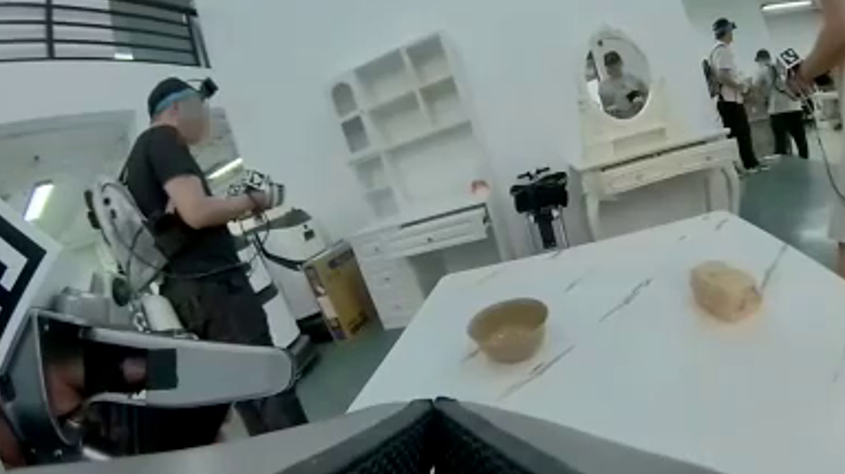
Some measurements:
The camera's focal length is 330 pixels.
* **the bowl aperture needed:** 0.105 m
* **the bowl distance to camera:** 0.483 m
